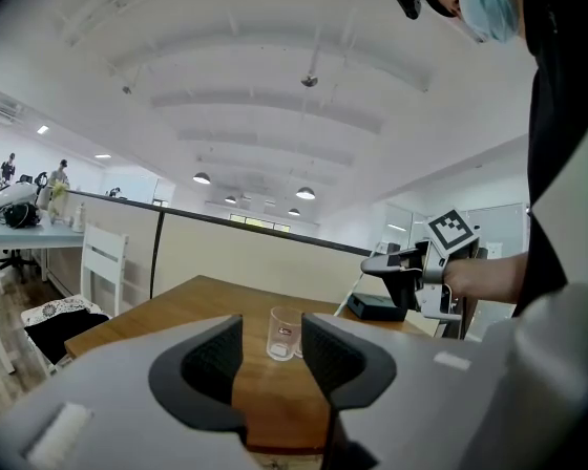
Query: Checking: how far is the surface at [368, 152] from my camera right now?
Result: 367.8 cm.
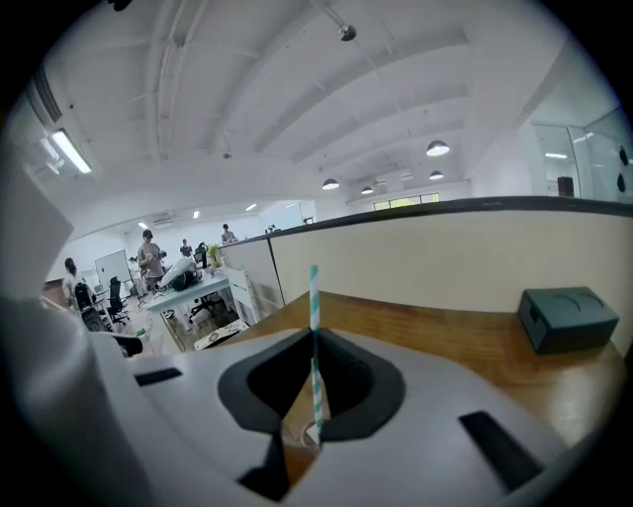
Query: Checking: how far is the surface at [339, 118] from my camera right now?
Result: 282.3 cm.
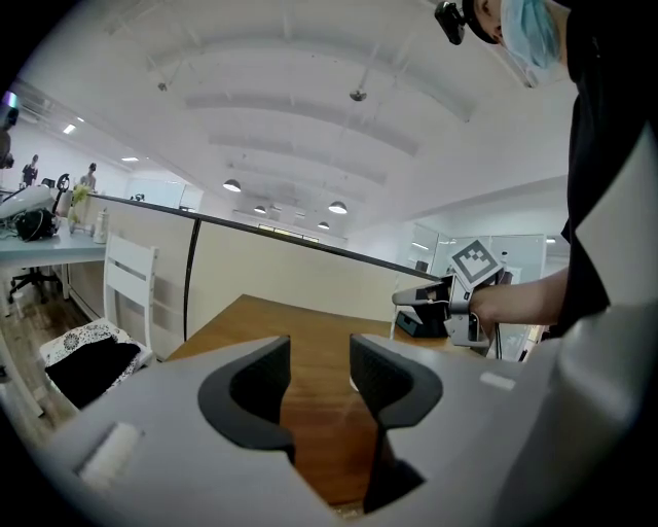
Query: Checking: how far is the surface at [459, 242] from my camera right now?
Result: 359.5 cm.
